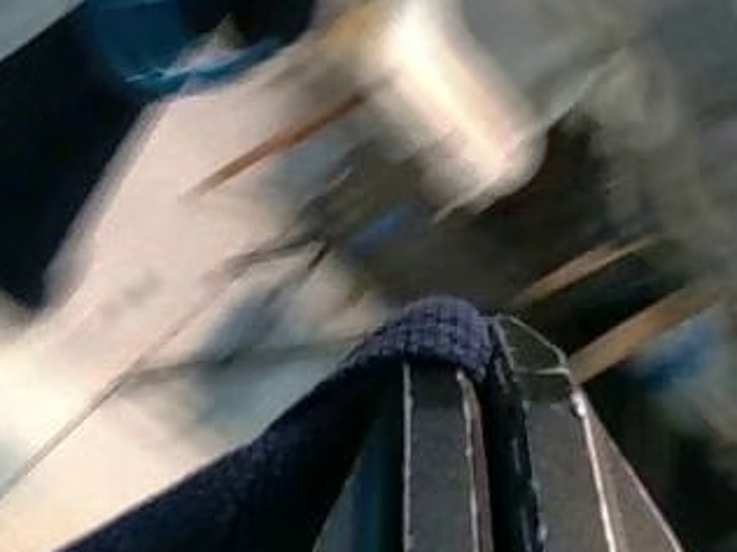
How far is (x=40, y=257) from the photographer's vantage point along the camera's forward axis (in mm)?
779

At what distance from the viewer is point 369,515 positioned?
0.237 ft

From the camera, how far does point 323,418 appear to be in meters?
0.104

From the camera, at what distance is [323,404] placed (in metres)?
0.105

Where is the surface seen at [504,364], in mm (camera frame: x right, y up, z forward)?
(13, -8, 90)

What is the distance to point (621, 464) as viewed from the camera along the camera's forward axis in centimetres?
8.0

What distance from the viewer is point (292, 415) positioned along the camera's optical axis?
0.354ft

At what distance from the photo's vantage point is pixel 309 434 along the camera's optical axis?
104 millimetres

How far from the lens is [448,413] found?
83 mm

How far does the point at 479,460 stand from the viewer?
3.12 inches
